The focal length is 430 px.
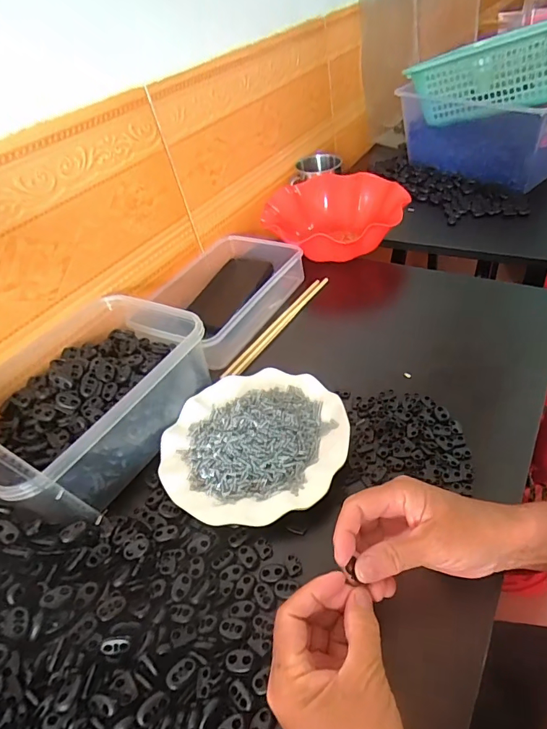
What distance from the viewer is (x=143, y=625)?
0.315 meters

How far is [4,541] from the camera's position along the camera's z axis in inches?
13.81

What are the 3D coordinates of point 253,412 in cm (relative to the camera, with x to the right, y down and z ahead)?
(-1.5, 5.1, 44.1)

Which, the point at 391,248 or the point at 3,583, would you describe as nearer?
the point at 3,583

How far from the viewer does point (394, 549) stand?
0.887ft

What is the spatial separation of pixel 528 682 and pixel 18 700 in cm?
44.4

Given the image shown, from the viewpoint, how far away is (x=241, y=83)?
2.301ft

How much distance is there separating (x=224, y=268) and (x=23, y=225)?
314 mm

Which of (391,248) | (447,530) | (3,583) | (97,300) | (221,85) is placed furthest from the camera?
(391,248)

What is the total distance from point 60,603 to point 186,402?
0.218m

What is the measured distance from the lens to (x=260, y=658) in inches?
11.48

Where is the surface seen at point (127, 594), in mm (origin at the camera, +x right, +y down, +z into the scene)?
(-109, 179, 339)

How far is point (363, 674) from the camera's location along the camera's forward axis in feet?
0.731

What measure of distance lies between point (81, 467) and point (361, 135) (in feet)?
3.232

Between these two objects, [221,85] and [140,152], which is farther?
[221,85]

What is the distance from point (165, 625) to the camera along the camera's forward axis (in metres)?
0.316

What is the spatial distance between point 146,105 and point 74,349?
30.5 cm

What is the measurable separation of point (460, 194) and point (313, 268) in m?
0.342

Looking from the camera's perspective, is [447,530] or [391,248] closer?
[447,530]

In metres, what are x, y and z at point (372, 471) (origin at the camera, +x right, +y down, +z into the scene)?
(0.098, 0.104, 0.398)

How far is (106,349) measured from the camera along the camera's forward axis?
21.16 inches

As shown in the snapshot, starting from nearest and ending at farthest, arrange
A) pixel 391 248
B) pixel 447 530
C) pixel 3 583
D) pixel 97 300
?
pixel 447 530
pixel 3 583
pixel 97 300
pixel 391 248

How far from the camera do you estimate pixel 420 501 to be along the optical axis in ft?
0.918
